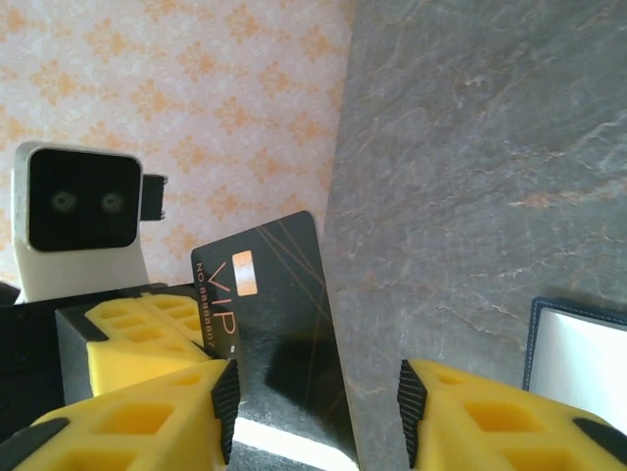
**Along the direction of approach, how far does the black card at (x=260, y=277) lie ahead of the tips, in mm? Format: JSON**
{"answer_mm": 19}

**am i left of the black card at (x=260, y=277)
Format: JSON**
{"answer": false}

